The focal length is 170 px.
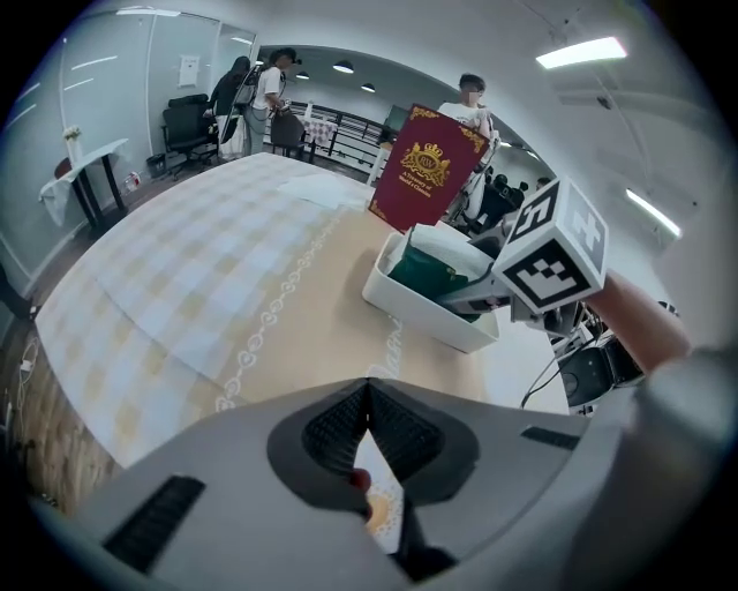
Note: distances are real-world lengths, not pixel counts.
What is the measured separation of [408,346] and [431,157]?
14.17 inches

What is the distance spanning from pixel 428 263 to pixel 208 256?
0.30 metres

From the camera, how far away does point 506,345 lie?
0.32 meters

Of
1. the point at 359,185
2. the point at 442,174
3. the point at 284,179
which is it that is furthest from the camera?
the point at 359,185

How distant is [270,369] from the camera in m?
0.15

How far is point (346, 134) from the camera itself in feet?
8.95

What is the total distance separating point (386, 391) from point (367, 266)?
0.23 metres

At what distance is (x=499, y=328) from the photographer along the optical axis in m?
0.35

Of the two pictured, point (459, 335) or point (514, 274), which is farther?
point (459, 335)

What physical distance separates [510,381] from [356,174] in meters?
3.64

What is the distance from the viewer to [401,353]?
22.0 cm

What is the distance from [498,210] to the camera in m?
1.98

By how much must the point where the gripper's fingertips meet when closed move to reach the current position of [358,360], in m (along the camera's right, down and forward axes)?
(-0.020, 0.022, 0.084)

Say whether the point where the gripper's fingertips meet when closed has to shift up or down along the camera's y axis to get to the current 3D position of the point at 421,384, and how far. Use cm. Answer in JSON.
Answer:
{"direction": "down", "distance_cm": 6.1}

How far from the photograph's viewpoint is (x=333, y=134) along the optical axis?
2.58 m

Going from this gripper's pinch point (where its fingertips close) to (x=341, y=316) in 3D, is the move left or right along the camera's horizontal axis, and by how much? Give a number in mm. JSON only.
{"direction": "left", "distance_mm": 42}

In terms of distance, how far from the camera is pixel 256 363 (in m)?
0.15

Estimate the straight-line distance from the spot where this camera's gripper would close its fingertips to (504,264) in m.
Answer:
0.13

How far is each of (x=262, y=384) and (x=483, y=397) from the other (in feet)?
1.00

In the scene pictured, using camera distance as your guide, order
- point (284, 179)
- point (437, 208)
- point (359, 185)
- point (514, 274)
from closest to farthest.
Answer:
point (514, 274)
point (437, 208)
point (284, 179)
point (359, 185)

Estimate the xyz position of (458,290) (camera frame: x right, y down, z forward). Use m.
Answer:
(0.122, -0.007, 0.219)

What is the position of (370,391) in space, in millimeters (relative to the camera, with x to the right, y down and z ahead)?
(2, 59, 99)

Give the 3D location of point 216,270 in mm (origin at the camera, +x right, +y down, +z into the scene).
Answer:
(-201, -32, 186)

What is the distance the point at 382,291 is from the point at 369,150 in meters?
3.92

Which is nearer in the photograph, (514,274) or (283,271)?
(514,274)

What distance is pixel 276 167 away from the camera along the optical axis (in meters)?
0.42
